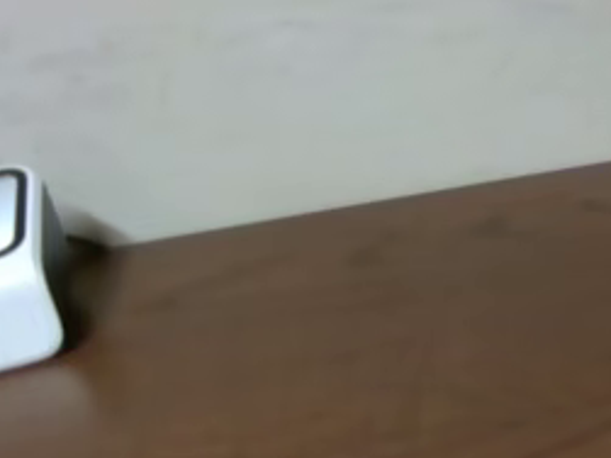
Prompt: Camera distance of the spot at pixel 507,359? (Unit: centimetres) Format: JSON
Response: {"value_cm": 40.5}

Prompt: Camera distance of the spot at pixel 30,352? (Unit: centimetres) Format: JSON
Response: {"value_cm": 50.6}

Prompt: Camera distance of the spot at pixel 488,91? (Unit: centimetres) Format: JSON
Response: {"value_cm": 58.3}

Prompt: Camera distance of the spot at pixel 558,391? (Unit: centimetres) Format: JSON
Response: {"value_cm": 37.2}

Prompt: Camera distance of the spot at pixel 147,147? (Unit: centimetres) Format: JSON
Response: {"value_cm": 61.1}

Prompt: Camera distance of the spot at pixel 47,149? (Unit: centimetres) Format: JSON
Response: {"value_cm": 61.4}

